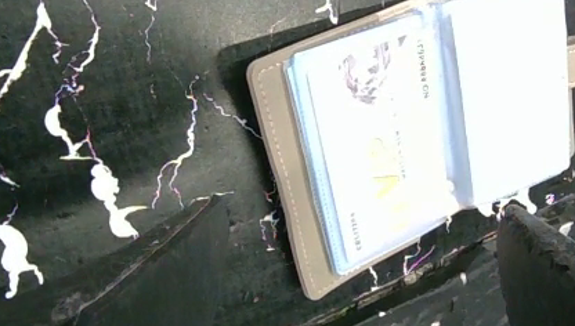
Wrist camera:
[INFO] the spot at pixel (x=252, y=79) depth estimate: 20.3 cm.
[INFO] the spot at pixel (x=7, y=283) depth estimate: 20.8 cm.
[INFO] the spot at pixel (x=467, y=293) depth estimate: 30.5 cm.
